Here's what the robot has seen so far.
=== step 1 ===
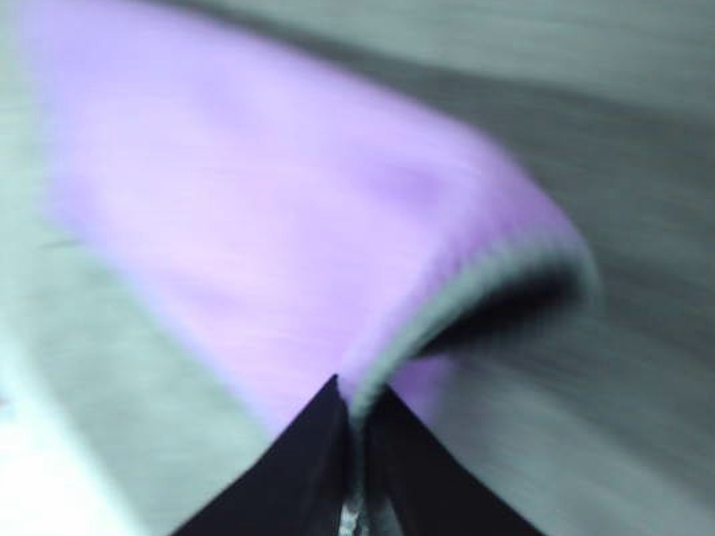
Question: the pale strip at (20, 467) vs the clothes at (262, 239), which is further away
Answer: pale strip

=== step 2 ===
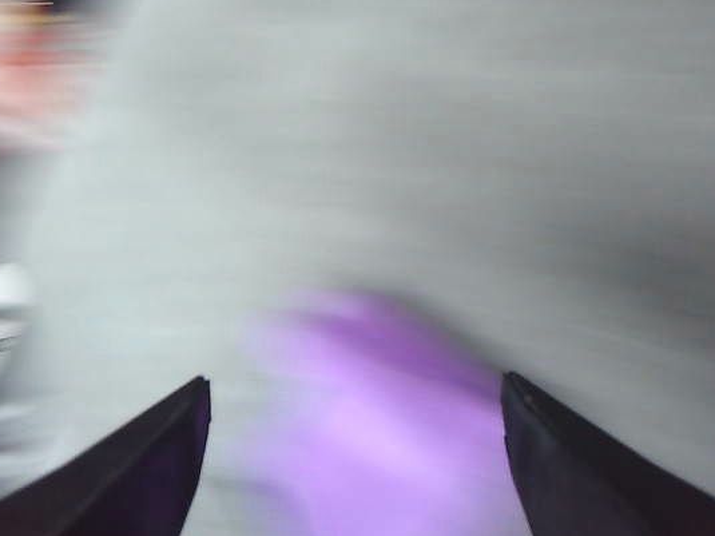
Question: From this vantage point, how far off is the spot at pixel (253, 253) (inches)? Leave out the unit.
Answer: 12.9

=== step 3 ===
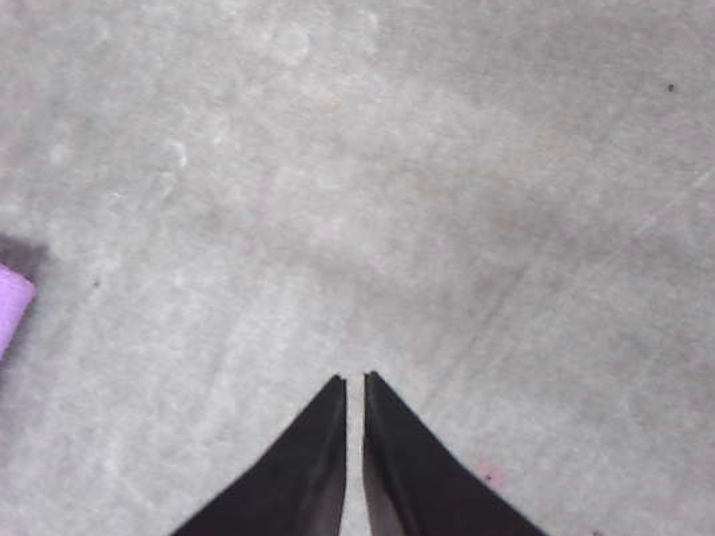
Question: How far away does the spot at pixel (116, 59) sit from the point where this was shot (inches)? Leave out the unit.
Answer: 9.4

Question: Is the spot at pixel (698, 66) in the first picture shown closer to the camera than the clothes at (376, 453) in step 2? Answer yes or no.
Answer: Yes

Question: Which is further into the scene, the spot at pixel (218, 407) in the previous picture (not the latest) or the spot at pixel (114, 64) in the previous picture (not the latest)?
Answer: spot at pixel (114, 64) in the previous picture (not the latest)

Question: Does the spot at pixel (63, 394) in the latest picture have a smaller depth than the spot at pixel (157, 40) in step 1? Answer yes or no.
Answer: No

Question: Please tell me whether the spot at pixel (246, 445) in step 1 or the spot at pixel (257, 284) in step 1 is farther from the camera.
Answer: spot at pixel (246, 445) in step 1

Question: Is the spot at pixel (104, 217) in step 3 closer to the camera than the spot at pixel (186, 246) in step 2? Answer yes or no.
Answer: Yes

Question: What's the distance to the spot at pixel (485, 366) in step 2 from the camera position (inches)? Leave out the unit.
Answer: 9.0

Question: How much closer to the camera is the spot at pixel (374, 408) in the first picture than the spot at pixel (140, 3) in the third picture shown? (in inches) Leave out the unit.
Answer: 5.2

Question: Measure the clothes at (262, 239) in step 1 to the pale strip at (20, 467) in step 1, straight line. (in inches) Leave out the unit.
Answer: 14.6

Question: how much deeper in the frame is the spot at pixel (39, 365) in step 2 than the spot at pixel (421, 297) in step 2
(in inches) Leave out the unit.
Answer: 8.1

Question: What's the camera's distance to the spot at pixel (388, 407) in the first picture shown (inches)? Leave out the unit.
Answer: 4.3

